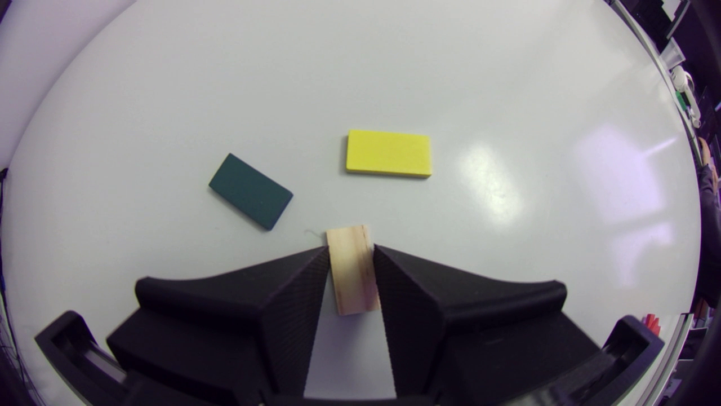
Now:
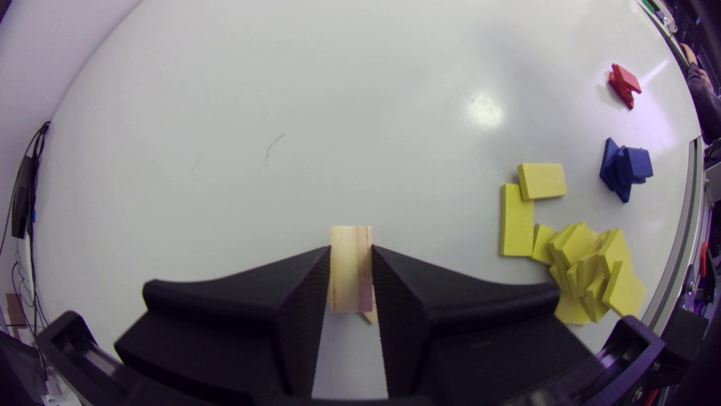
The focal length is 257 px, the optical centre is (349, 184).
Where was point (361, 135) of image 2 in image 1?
out of view
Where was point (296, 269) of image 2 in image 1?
on the gripper
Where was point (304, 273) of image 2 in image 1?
on the gripper
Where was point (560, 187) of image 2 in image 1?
out of view
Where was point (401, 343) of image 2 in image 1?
on the gripper
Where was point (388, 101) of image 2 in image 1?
out of view
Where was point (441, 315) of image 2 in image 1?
on the gripper
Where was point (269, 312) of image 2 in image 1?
on the gripper
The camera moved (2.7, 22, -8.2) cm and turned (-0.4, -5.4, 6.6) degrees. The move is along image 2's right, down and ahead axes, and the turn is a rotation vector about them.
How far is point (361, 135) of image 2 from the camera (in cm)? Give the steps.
Match in image 1: out of view, so can't triangulate
Estimated depth ≈ 15.3 cm
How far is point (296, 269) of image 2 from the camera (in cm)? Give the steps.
Match in image 1: it moves with the camera, so can't triangulate
Estimated depth ≈ 8.1 cm
